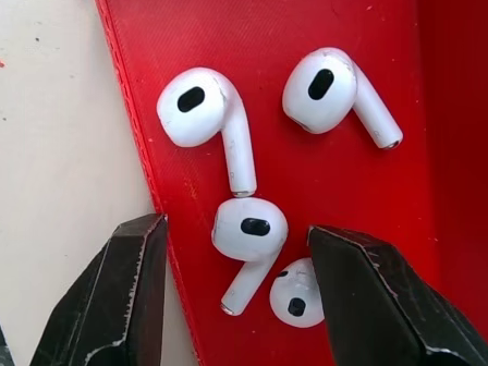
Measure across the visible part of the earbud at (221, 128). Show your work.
True span ~ 2.5 cm
Edges: (169, 83), (252, 155)
Span in pixels = sqrt((252 - 169)**2 + (155 - 83)**2) = 110 px
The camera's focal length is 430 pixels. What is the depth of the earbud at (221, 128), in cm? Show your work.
Depth = focal length * true span / span in pixels = 430 * 2.5 / 110 = 9.8 cm
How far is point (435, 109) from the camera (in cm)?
10.6
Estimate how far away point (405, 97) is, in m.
0.11
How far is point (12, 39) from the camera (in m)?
0.10
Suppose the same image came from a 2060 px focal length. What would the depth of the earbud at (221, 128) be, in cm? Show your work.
Depth = focal length * true span / span in pixels = 2060 * 2.5 / 110 = 46.8 cm
